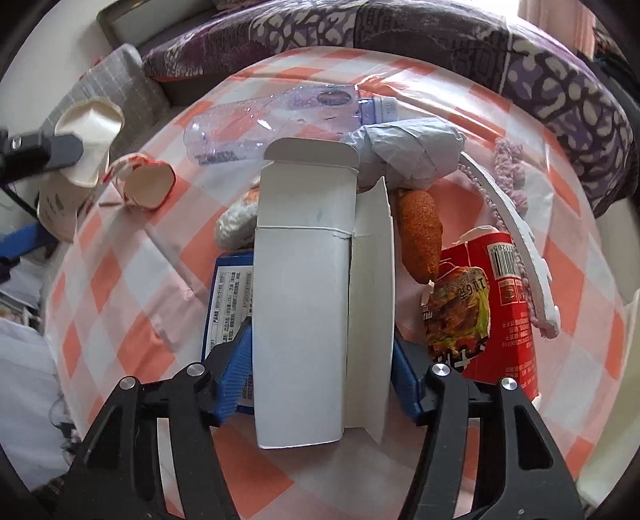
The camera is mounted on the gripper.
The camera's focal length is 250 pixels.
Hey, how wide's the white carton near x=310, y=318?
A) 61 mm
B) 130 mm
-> A
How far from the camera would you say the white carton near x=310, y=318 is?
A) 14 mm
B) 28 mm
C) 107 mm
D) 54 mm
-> C
